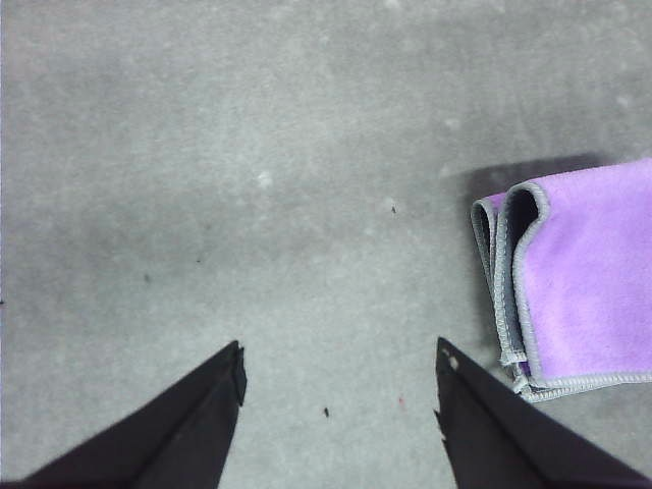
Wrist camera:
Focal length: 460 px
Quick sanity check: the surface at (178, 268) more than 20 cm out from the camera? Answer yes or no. yes
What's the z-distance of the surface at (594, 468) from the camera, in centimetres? 7.2 cm
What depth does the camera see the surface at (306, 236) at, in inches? 10.9 in
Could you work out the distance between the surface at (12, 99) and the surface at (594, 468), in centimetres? 31.5 cm
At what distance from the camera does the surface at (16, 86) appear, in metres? 0.262 m
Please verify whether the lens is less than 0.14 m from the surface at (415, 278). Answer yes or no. no
